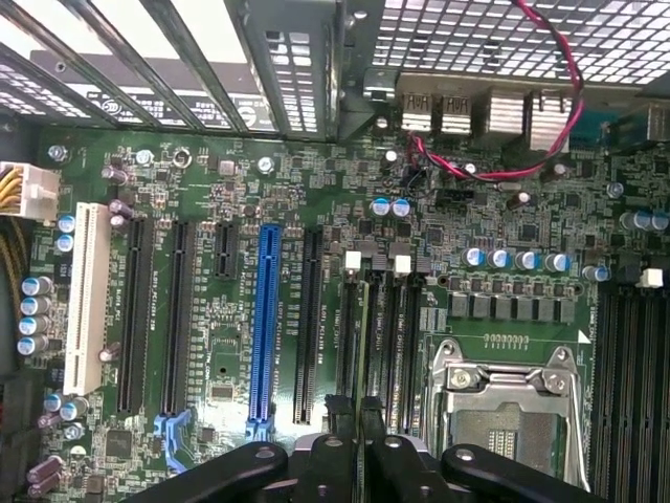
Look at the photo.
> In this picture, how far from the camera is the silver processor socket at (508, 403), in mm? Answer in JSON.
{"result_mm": 194}
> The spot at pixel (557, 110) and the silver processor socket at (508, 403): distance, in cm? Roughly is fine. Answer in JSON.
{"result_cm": 13}
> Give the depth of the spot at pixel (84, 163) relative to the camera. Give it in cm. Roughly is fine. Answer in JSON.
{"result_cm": 20}
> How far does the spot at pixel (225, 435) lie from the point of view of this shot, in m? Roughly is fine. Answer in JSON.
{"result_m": 0.19}
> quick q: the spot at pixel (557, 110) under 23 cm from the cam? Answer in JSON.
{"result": true}
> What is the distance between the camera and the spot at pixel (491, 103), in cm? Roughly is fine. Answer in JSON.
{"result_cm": 17}
